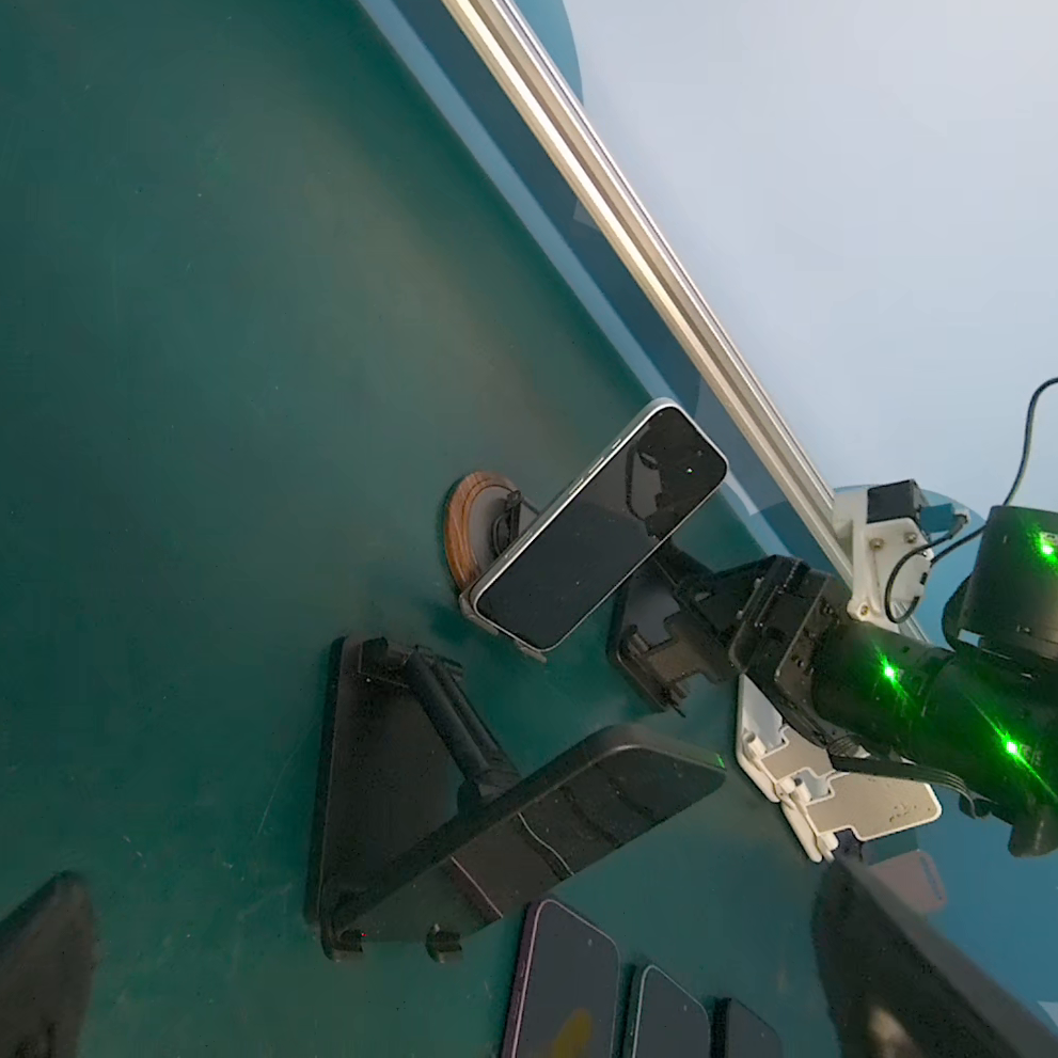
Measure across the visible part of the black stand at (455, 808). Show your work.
Real size ~ 13.0 cm
Edges: (318, 794), (650, 828)
Size in the image = sqrt((650 - 318)**2 + (828 - 794)**2) = 334 px
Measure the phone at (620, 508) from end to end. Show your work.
Real size ~ 14.5 cm
Edges: (497, 633), (699, 430)
Size in the image = sqrt((699 - 497)**2 + (633 - 430)**2) = 286 px
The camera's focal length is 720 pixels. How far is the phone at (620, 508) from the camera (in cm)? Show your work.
Distance from the camera = focal length * real size / size in the image = 720 * 14.5 / 286 = 36.5 cm
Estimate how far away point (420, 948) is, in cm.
30.3
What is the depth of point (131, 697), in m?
0.254
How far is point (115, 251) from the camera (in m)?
0.305
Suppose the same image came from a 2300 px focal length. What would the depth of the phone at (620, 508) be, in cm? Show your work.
Distance from the camera = focal length * real size / size in the image = 2300 * 14.5 / 286 = 116.6 cm
